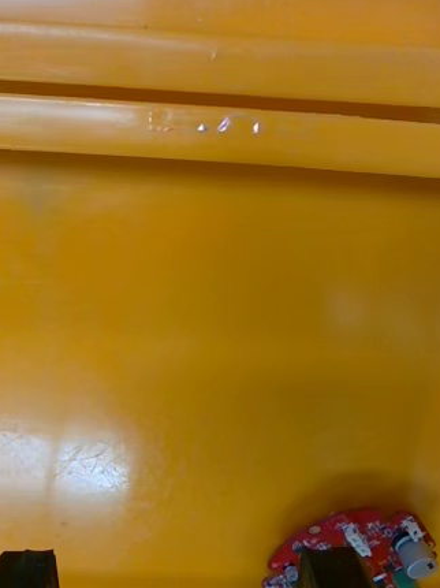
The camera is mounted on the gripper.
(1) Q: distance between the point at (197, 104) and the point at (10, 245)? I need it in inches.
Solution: 4.4 in
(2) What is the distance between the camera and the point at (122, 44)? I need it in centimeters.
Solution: 14.4 cm
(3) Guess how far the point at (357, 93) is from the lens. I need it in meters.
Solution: 0.154 m
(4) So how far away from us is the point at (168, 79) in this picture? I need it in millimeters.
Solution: 148 mm
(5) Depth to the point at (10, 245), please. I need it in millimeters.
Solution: 222 mm
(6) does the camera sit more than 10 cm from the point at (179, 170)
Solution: Yep
